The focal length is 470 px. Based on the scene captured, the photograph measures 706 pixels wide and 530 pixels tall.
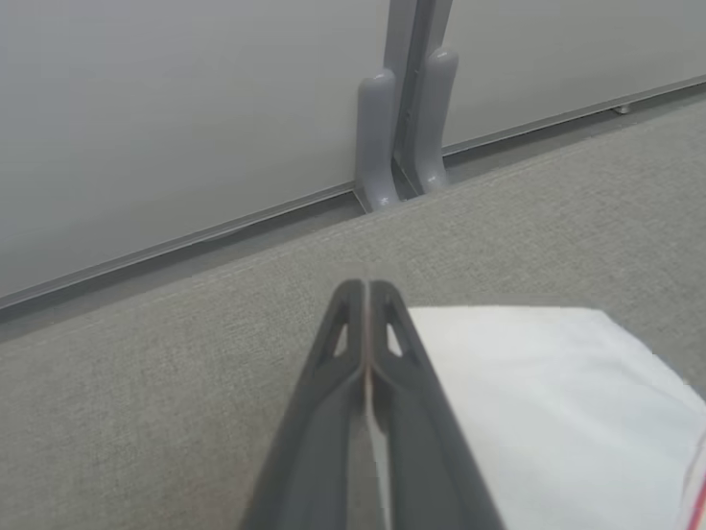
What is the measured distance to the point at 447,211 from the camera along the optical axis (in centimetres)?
22.9

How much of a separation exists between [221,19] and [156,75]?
66 mm

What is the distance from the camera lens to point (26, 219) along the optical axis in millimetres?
412

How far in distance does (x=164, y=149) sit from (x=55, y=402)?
0.982 feet

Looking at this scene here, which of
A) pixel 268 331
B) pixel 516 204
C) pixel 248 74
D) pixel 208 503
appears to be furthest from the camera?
pixel 248 74

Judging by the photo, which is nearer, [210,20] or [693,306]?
[693,306]

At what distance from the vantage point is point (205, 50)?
0.37m

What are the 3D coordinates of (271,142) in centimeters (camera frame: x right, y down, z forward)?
(-8.1, -12.5, 48.1)

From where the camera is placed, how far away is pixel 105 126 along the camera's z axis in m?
0.38

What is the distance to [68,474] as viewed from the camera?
0.524ft

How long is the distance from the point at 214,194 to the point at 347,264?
330mm

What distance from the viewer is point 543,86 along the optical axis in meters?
0.57

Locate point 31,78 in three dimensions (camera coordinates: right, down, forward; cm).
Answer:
(-21.9, -12.8, 32.2)

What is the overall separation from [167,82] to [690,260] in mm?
376

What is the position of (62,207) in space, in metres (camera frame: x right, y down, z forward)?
(-0.254, -0.051, 0.420)

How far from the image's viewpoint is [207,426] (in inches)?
6.61

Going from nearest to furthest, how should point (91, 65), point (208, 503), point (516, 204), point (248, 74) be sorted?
point (208, 503), point (516, 204), point (91, 65), point (248, 74)

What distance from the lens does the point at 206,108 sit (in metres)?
0.41

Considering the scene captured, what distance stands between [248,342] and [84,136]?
11.32 inches

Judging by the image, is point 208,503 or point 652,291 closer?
point 208,503

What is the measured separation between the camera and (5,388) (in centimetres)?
18.1

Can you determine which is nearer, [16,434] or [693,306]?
[16,434]

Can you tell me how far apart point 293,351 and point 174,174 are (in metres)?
0.33
